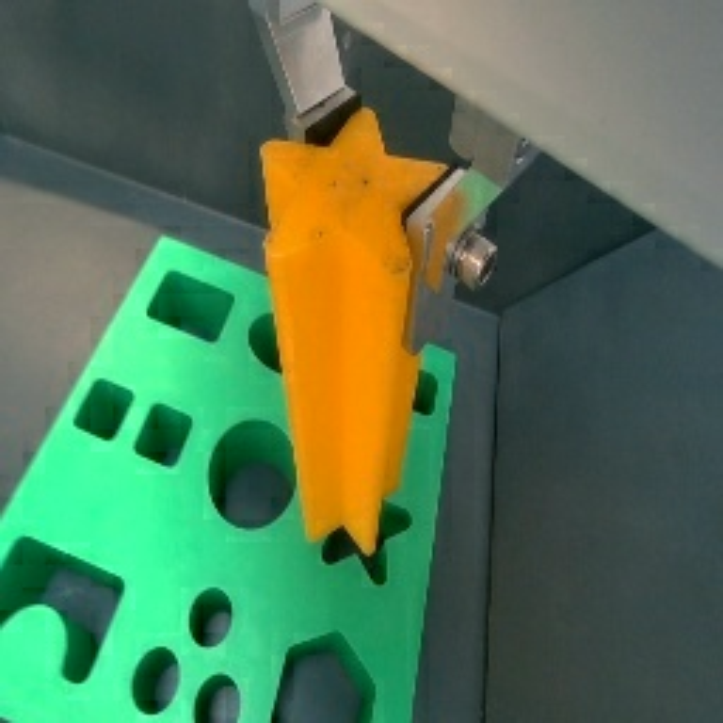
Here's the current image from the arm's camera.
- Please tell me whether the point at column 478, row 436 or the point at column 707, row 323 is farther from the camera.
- Probably the point at column 478, row 436.
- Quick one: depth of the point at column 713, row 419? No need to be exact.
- About 25 centimeters from the camera.
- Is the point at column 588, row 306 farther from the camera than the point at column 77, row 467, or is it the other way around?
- It would be the point at column 588, row 306.
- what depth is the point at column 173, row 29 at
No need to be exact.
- 34 centimeters or so.
